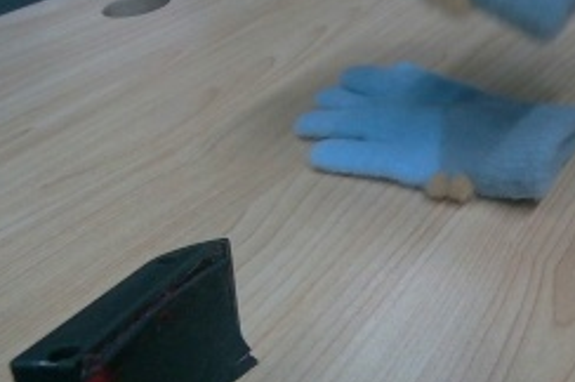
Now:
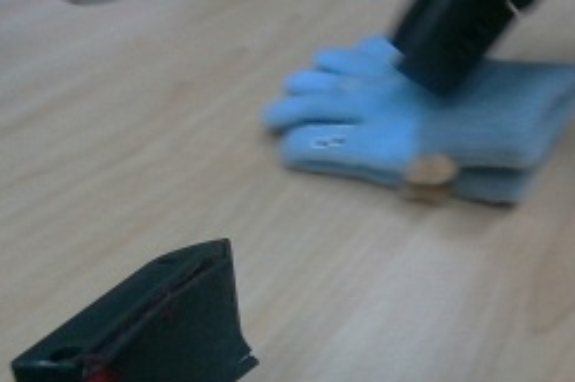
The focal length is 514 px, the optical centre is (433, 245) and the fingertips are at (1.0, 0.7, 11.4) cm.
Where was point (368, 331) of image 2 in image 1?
[397, 322]
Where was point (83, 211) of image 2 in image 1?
[123, 207]
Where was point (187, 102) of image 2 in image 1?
[219, 107]
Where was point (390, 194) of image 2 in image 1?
[416, 194]
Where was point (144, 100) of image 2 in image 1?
[178, 105]
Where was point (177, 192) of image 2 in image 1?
[211, 191]
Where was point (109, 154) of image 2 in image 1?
[146, 155]
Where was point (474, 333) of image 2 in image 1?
[500, 324]
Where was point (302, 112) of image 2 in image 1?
[328, 127]
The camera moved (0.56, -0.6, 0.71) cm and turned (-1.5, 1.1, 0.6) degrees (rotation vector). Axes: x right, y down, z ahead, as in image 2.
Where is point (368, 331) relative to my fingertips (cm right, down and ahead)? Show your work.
In image 1: (397, 322)
Lens distortion: small
Corrected for the turn = (397, 322) rotated by (1.5, -1.1, -0.6) degrees = (388, 309)
Parallax in y = 309 − 331 = -22 px
Pixels from centre = 309 − 245 = 64 px
Depth = (focal length × move down − pixels from centre × move ahead) ÷ parallax = (514 × (-0.6) − 64 × 0.71) ÷ (-22) = (-308.4 − 45.44) ÷ (-22) = -353.84 ÷ (-22) = 16.1 cm
Right of the camera = (x − centre x) × depth ÷ focal length = (368 − 433) × 16.1 ÷ 514 = -2.0 cm
Down from the camera = (y − centre y) × depth ÷ focal length = (331 − 245) × 16.1 ÷ 514 = 2.7 cm
Offset = (right, down, depth) − fingertips = (-2.0, 2.7, 16.1) − (1.0, 0.7, 11.4) = (-3.0, 2.0, 4.7) cm
Between the fingers? no
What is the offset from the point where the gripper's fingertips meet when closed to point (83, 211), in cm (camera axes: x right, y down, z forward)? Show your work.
In image 1: (123, 207)
Lens distortion: small
Corrected for the turn = (123, 207) rotated by (1.5, -1.1, -0.6) degrees = (108, 196)
Parallax in x = 108 − 83 = 25 px
Pixels from centre = 108 − 433 = -325 px
Depth = (focal length × move right − pixels from centre × move ahead) ÷ parallax = (514 × 0.56 − (-325) × 0.71) ÷ 25 = (287.84 − (-230.75)) ÷ 25 = 518.59 ÷ 25 = 20.7 cm
Right of the camera = (x − centre x) × depth ÷ focal length = (83 − 433) × 20.7 ÷ 514 = -14.1 cm
Down from the camera = (y − centre y) × depth ÷ focal length = (211 − 245) × 20.7 ÷ 514 = -1.4 cm
Offset = (right, down, depth) − fingertips = (-14.1, -1.4, 20.7) − (1.0, 0.7, 11.4) = (-15.1, -2.1, 9.3) cm
Between the fingers? no
